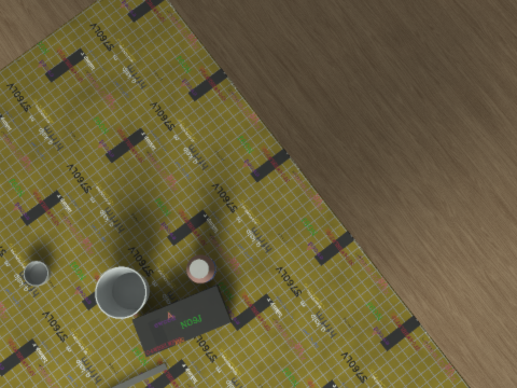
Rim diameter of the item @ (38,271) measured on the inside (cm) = 4
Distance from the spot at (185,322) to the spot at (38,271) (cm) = 28
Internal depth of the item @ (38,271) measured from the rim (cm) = 2
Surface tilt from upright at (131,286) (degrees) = 90
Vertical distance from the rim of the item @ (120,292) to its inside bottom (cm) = 9
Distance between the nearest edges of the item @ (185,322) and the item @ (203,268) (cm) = 1
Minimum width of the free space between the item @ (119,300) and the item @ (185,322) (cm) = 1
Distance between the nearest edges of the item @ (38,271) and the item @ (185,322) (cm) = 16
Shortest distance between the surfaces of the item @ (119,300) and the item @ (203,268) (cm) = 7
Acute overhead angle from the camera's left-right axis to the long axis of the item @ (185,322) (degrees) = 22
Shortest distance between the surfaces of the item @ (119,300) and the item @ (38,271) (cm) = 10
